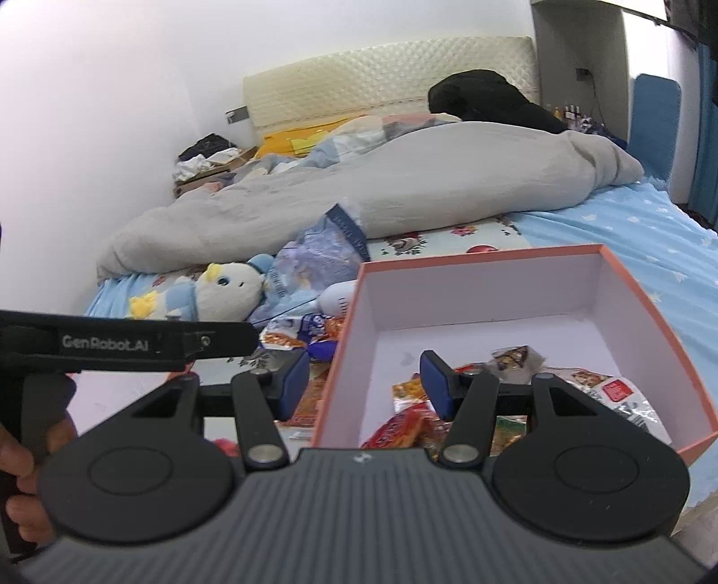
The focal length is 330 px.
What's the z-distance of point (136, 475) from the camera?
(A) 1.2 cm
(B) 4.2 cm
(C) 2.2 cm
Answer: (B) 4.2 cm
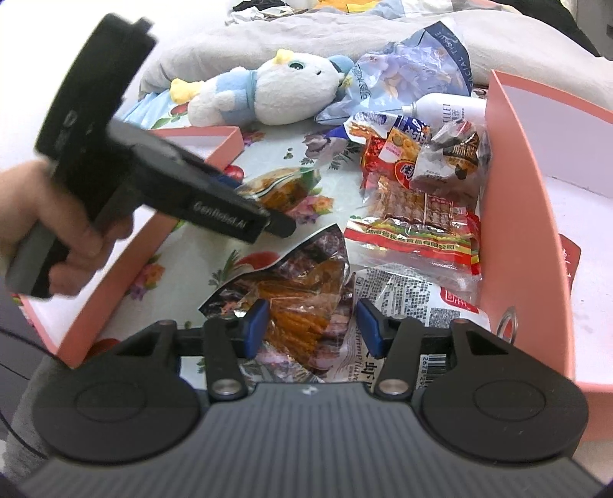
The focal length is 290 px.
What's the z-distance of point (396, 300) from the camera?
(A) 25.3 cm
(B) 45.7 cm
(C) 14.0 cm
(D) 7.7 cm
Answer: (C) 14.0 cm
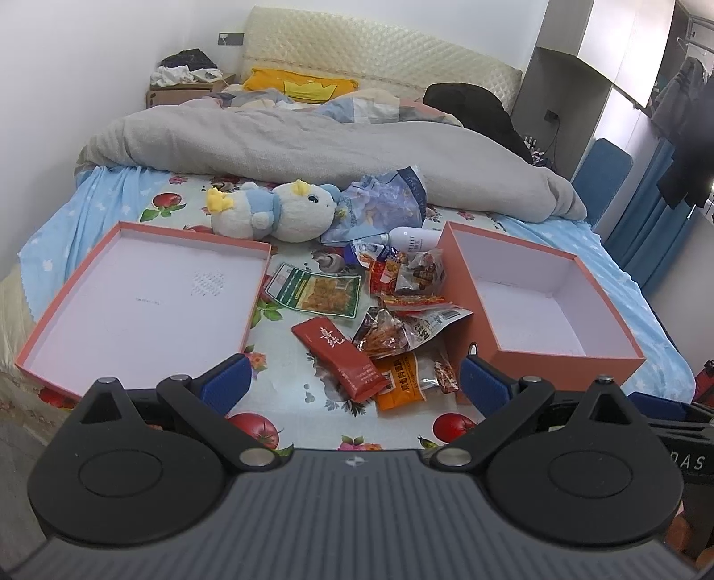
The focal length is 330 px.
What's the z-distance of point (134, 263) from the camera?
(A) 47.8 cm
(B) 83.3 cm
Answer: (A) 47.8 cm
